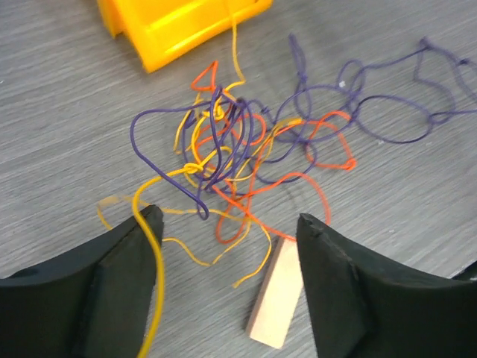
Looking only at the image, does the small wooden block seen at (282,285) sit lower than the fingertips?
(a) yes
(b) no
a
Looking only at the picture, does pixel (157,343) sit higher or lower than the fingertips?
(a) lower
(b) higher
a
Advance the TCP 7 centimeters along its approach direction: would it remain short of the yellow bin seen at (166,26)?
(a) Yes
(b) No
a
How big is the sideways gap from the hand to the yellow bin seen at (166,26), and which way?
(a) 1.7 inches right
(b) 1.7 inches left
b
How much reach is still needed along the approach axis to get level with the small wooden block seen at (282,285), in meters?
0.007 meters
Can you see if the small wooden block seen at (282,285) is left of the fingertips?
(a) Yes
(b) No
b
